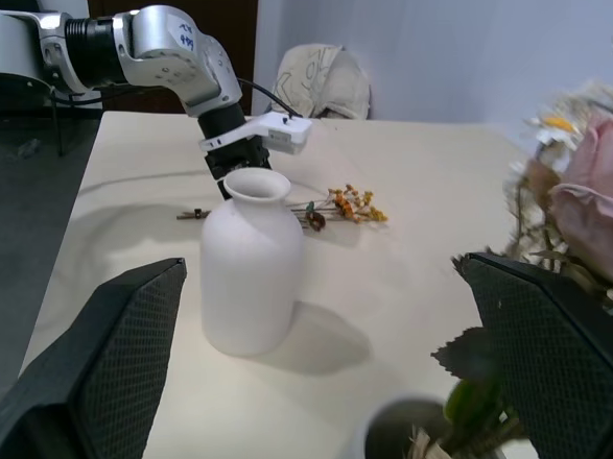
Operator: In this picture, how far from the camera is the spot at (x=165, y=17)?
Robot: 0.346 metres
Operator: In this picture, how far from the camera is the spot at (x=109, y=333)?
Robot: 0.063 metres
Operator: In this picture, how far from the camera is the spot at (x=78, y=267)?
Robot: 0.381 metres
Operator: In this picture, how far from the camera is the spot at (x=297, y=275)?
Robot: 0.303 metres
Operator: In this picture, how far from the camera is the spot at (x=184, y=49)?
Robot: 0.352 metres
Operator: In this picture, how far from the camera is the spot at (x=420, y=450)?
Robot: 0.166 metres
